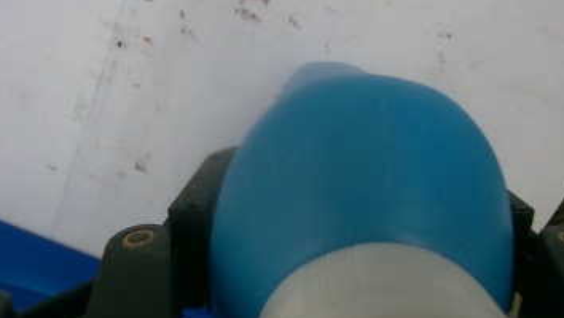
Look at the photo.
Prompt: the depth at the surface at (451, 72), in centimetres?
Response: 19.7 centimetres.

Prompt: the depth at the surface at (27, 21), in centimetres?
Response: 20.7 centimetres.

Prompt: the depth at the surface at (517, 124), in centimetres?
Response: 20.2 centimetres.

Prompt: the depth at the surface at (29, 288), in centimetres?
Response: 20.3 centimetres.

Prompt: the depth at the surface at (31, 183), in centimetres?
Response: 23.4 centimetres.

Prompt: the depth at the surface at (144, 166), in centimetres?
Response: 22.5 centimetres.

